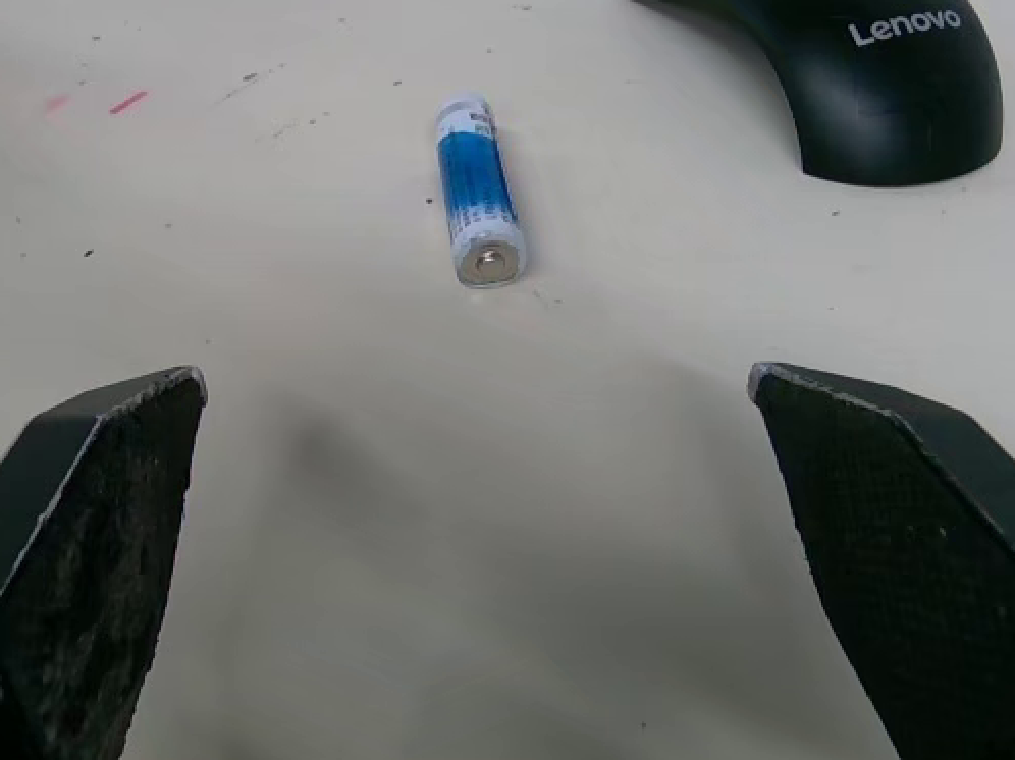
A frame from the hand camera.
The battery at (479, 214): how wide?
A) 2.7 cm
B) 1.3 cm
B
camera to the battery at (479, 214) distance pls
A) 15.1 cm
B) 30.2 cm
A
